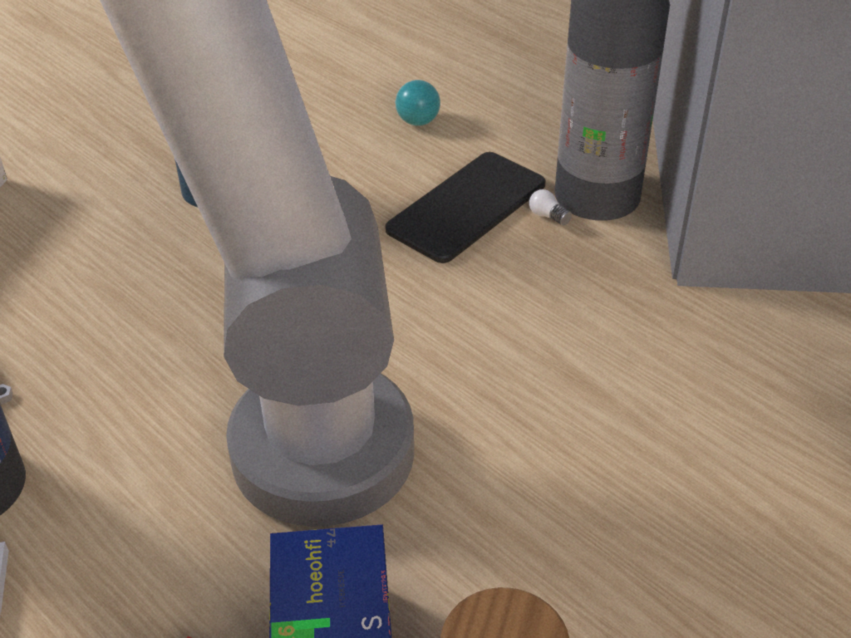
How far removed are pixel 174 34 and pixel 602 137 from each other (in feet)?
1.570

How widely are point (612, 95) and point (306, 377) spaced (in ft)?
1.245

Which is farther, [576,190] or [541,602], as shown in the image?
[576,190]

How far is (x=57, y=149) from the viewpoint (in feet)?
3.522

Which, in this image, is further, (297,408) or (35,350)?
(35,350)

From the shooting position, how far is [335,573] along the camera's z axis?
65.2 cm

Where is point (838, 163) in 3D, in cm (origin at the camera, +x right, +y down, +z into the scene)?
(30.1, -11.3, 83.6)

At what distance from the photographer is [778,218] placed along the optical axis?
2.870 ft

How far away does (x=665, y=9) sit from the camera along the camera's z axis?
0.873m

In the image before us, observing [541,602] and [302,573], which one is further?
[302,573]

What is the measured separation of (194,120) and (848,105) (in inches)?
18.76

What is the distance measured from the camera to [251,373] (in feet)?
2.183

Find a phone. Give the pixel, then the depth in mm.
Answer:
(464, 207), 992 mm

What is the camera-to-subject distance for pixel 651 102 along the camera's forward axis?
0.927m

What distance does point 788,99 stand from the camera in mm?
802

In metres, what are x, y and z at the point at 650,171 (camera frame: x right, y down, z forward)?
(0.204, -0.134, 1.041)

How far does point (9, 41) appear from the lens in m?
1.215

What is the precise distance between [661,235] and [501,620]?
0.507m
